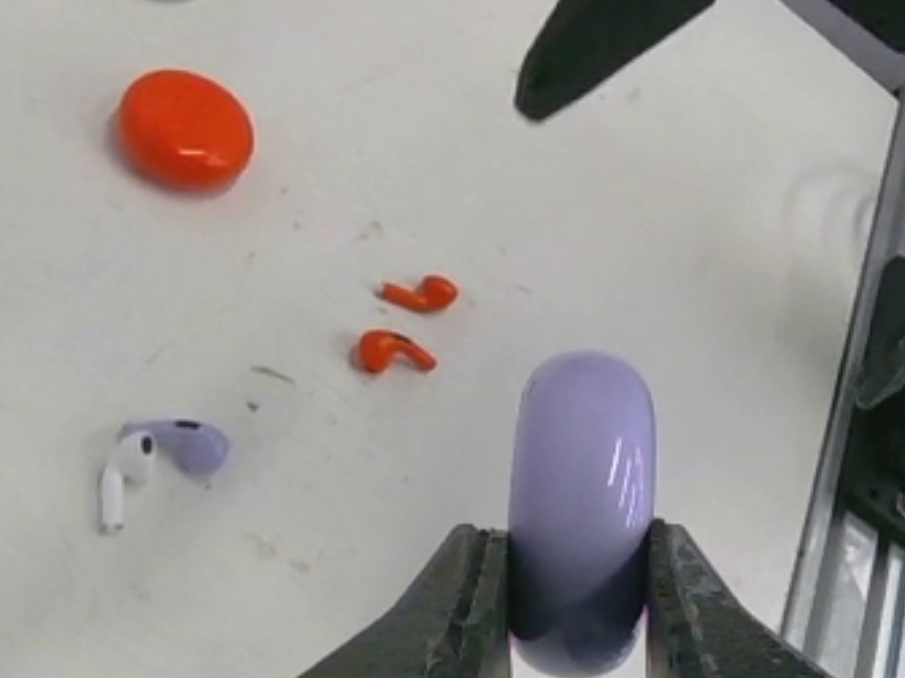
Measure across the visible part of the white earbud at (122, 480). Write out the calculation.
Real size ≈ 3.2 cm
Edges: (101, 524), (146, 432)
Size in pixels = √((146 − 101)² + (524 − 432)²) = 102 px
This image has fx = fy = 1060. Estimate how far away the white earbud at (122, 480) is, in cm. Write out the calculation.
Depth = focal length × real size / size in pixels = 1060 × 3.2 / 102 = 33.3 cm
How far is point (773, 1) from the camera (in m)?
0.718
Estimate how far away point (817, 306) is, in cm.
58.1
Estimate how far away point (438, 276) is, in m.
0.431
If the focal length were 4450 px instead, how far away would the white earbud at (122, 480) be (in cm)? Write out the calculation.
Depth = focal length × real size / size in pixels = 4450 × 3.2 / 102 = 139.6 cm
